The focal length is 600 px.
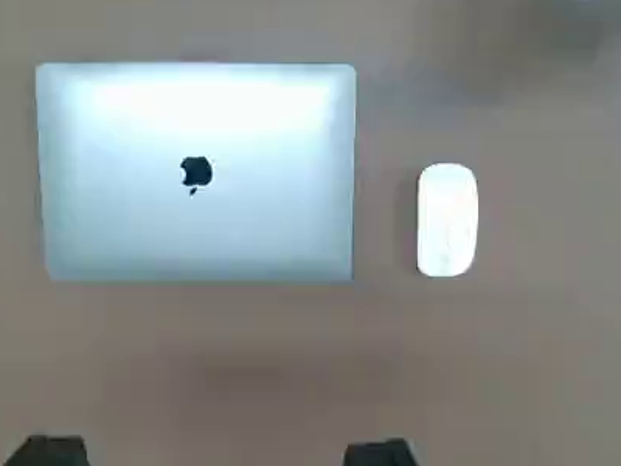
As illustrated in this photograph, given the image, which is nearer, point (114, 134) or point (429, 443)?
point (114, 134)

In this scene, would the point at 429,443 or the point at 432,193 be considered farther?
the point at 429,443

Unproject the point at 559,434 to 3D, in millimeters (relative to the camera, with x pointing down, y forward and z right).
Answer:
(217, 657, 267)

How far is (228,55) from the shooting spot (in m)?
0.575

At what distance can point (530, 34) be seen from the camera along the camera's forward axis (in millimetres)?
603

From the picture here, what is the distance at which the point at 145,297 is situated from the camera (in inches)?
23.34

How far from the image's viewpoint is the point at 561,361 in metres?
0.647

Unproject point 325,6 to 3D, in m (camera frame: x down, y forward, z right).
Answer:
(-0.213, 0.580, 0.013)

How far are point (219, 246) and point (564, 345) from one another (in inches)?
14.72

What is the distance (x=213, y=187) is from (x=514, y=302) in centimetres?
32.9

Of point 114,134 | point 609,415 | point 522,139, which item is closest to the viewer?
point 114,134

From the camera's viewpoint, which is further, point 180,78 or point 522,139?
point 522,139

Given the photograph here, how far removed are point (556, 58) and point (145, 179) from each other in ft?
1.362

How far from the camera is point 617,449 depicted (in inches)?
26.20

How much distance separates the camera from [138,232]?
0.578 meters

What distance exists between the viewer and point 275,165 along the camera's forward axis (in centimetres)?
58.5

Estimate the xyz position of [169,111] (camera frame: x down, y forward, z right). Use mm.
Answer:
(-116, 568, -134)

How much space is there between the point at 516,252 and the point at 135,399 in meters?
0.419

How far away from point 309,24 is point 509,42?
0.194 metres

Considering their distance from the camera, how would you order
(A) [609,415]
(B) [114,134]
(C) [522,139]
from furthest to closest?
(A) [609,415] > (C) [522,139] > (B) [114,134]

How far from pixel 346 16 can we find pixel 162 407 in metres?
0.431

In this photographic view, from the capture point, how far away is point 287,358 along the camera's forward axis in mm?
615

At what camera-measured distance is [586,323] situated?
64.4 cm
